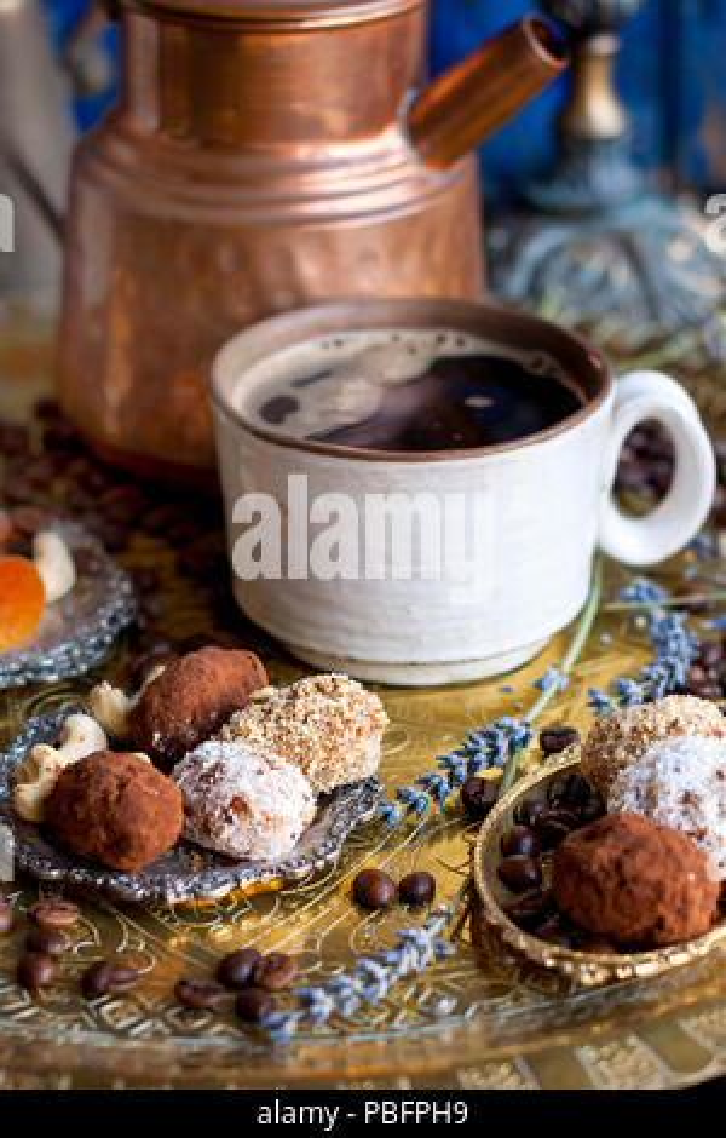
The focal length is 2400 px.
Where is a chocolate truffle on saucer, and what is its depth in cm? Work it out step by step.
Position in the image: (315, 727)
Opposite edges: (233, 715), (381, 739)
Apparent size = sqrt((381 - 233)^2 + (739 - 715)^2) = 150 px
Physical size: about 3.1 cm
Depth = focal length * physical size / apparent size = 2400 * 3.1 / 150 = 49.6 cm
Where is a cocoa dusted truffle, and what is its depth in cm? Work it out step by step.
Position in the image: (635, 882)
Opposite edges: (555, 858), (715, 906)
Apparent size = sqrt((715 - 555)^2 + (906 - 858)^2) = 167 px
Physical size: about 3.2 cm
Depth = focal length * physical size / apparent size = 2400 * 3.2 / 167 = 46.0 cm
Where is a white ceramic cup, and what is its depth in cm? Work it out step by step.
Position in the image: (497, 483)
Opposite edges: (231, 531), (715, 478)
Apparent size = sqrt((715 - 231)^2 + (531 - 478)^2) = 487 px
Physical size: about 10.8 cm
Depth = focal length * physical size / apparent size = 2400 * 10.8 / 487 = 53.2 cm
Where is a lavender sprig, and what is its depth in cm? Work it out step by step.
Position in the image: (369, 976)
Opposite edges: (269, 1035), (468, 887)
Apparent size = sqrt((468 - 269)^2 + (1035 - 887)^2) = 248 px
Physical size: about 4.7 cm
Depth = focal length * physical size / apparent size = 2400 * 4.7 / 248 = 45.5 cm
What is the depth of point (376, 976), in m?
0.460
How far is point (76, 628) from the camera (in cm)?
55.6
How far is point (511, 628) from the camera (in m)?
0.540
